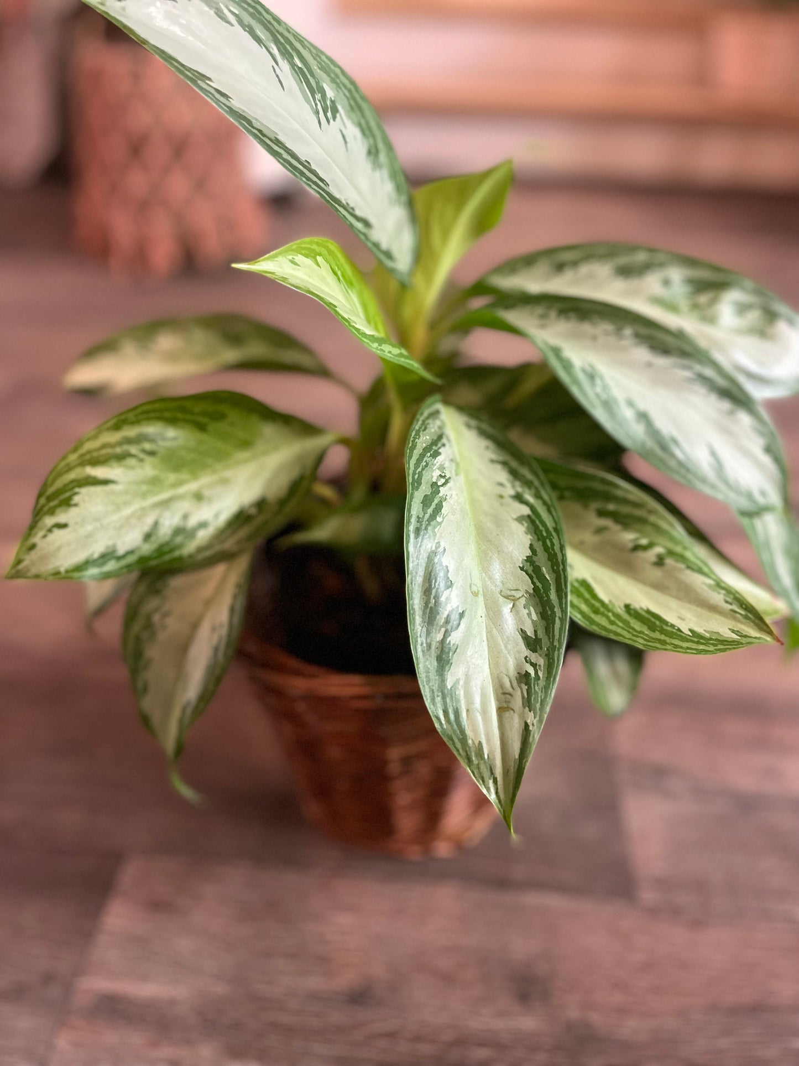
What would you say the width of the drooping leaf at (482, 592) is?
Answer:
Around 0.065 m across.
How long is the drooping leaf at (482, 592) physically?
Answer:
Roughly 0.170 m.
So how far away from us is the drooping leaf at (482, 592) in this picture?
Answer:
About 0.522 m.
